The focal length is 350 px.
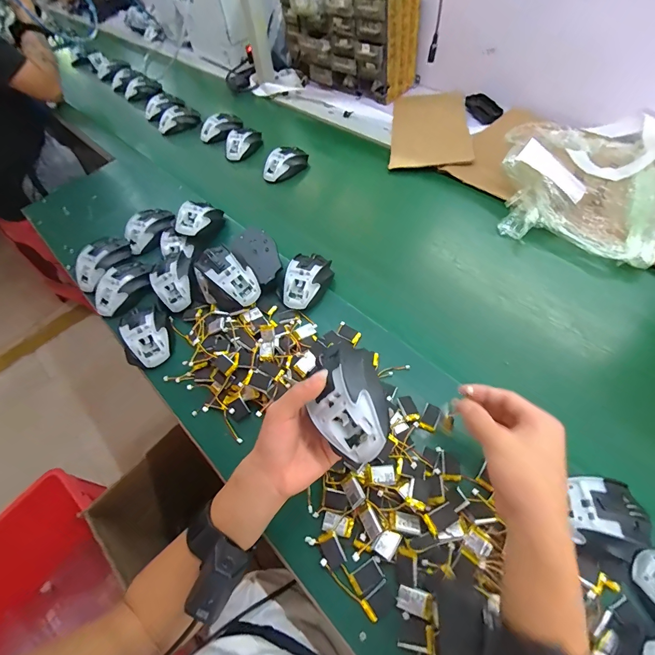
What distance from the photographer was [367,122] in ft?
2.92

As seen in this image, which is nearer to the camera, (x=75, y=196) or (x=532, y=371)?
(x=532, y=371)

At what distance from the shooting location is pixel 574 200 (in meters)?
0.60

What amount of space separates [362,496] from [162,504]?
0.59m

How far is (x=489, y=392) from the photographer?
0.34 m

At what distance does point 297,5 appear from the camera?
87.1cm

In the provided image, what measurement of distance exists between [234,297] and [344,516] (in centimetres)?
34.5

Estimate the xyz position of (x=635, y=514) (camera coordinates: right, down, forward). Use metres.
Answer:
(0.300, 0.182, 0.337)

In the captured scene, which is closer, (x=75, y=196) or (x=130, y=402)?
(x=75, y=196)

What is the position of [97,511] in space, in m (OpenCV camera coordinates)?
(-0.472, 0.378, 0.709)

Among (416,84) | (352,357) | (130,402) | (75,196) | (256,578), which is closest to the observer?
(352,357)

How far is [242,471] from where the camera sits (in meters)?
0.34

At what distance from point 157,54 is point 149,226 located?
3.396 ft

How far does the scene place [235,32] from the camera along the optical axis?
3.494ft

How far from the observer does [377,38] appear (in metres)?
0.82

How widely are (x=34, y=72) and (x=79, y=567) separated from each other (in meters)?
1.45

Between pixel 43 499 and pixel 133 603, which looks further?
pixel 43 499

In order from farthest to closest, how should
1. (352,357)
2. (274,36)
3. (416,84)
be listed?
(274,36) → (416,84) → (352,357)

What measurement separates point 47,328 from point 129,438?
0.72 m

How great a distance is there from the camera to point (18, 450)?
1.49 m

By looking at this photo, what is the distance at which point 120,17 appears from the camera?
1494mm

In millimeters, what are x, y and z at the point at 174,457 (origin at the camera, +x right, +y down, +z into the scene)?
(-339, 287, 764)

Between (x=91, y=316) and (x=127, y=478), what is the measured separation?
123.2cm
